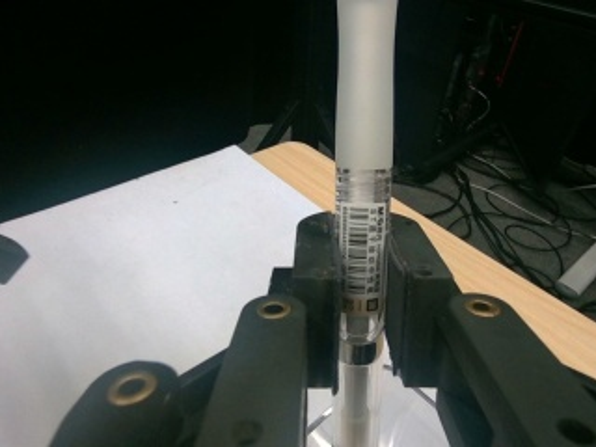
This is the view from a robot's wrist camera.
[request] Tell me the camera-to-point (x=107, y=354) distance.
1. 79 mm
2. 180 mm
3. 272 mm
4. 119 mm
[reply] 3
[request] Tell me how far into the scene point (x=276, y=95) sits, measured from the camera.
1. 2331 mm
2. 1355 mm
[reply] 2
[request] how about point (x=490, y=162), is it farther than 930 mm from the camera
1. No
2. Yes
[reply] 2
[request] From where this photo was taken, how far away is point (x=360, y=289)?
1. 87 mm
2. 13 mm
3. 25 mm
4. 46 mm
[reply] 1
